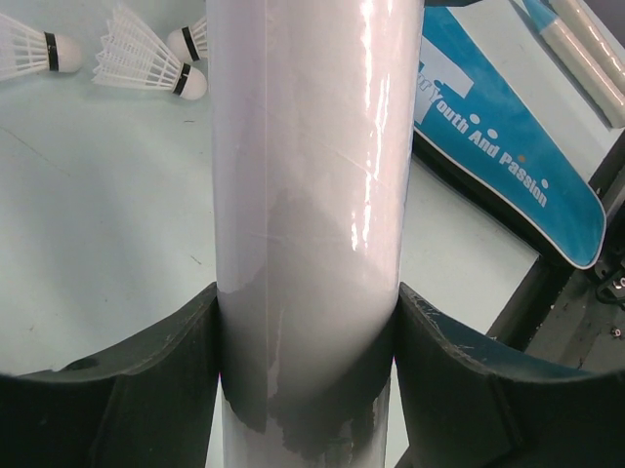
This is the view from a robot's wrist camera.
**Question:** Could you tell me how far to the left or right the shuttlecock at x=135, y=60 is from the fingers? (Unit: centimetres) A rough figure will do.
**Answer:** Should be 13 cm to the left.

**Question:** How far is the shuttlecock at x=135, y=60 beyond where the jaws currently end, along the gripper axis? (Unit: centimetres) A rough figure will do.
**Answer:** 20 cm more.

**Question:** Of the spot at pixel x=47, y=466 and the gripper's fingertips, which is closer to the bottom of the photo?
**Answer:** The spot at pixel x=47, y=466 is nearer the bottom of the photo than the gripper's fingertips.

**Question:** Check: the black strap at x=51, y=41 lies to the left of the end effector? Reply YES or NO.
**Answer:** YES.

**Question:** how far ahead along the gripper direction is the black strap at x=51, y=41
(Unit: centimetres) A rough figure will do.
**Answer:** 21 cm.

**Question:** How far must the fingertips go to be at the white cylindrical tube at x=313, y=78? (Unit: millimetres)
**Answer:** 80 mm from the fingertips.

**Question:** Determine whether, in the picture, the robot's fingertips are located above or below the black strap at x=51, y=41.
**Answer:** In the picture, the robot's fingertips are below the black strap at x=51, y=41.

